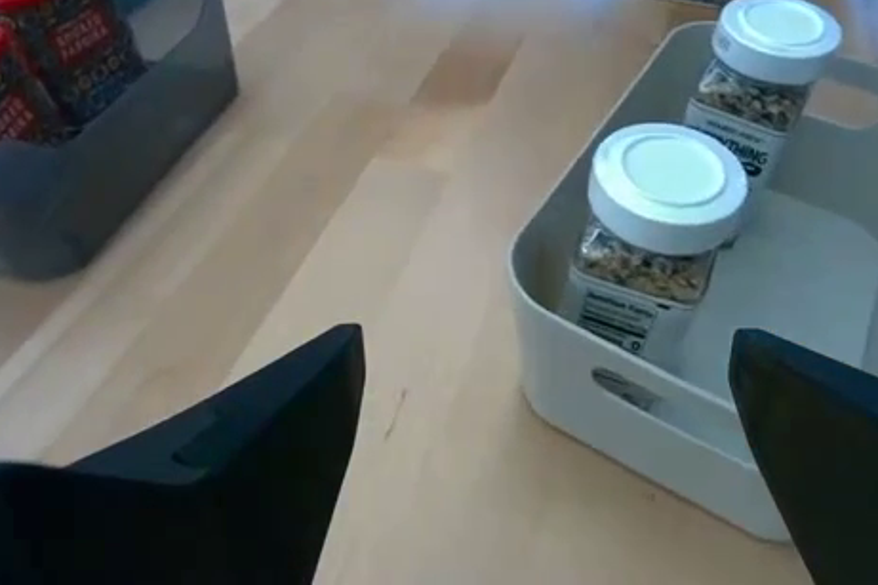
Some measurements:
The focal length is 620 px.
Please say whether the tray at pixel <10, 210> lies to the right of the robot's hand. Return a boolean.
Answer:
False
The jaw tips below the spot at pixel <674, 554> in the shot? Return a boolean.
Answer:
False.
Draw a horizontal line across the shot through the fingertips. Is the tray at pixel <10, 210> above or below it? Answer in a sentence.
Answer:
The tray at pixel <10, 210> appears above the fingertips in the shot.
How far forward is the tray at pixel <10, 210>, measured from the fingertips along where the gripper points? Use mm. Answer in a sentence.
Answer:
Counting only the direction the gripper points, the tray at pixel <10, 210> is ahead of the jaw tips by 148 mm.
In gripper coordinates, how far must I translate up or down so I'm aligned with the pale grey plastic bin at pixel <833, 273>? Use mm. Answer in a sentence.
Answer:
In the gripper's own frame, the vertical correction needed to align with the pale grey plastic bin at pixel <833, 273> is 56 mm down.
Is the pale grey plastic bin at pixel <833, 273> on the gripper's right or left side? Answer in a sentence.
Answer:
To center on the pale grey plastic bin at pixel <833, 273>, the arm must translate right.
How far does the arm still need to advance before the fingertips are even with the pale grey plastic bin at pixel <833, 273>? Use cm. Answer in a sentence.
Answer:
The axial distance from the jaws to the pale grey plastic bin at pixel <833, 273> is 17.6 cm.
